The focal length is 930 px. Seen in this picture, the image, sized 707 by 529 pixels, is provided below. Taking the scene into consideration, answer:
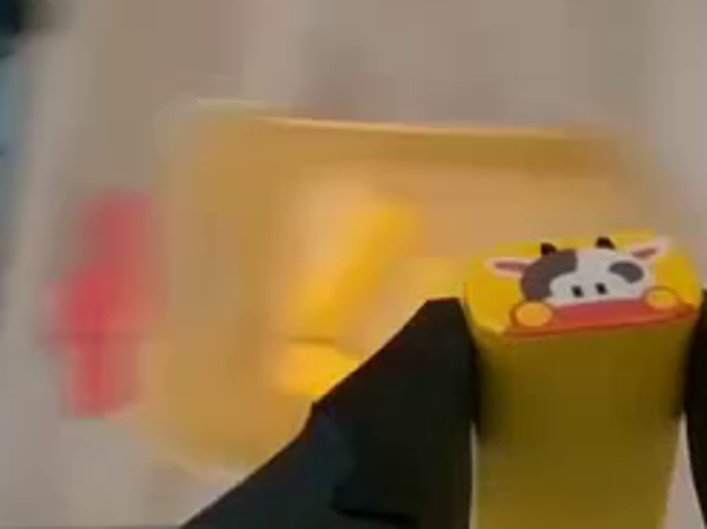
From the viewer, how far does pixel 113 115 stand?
1.770 ft

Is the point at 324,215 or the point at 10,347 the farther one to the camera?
the point at 10,347

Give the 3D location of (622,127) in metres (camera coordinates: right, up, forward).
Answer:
(0.106, 0.054, 0.351)

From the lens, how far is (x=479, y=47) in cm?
39.6

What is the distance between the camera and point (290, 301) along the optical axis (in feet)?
1.398

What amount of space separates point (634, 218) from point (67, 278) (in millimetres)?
331

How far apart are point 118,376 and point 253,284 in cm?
11.6

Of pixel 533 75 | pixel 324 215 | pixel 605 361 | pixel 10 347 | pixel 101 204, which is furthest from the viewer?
pixel 10 347

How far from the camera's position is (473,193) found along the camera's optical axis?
14.92 inches

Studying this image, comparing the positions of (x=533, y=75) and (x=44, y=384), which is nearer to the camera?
(x=533, y=75)

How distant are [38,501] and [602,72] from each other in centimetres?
37.8

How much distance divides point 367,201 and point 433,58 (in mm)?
72

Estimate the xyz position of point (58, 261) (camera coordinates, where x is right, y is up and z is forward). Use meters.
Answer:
(-0.164, 0.003, 0.551)

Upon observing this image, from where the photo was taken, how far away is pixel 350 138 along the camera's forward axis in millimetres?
398

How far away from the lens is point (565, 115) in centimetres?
36.5

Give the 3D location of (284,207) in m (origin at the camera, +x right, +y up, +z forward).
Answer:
(-0.029, 0.026, 0.421)

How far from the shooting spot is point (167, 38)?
0.521m

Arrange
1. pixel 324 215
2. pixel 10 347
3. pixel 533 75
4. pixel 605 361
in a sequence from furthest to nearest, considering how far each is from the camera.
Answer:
1. pixel 10 347
2. pixel 324 215
3. pixel 533 75
4. pixel 605 361

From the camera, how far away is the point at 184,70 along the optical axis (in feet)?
1.667

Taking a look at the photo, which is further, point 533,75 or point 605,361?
point 533,75

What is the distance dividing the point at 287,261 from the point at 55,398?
0.184 m

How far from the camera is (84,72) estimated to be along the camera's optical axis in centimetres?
56.2
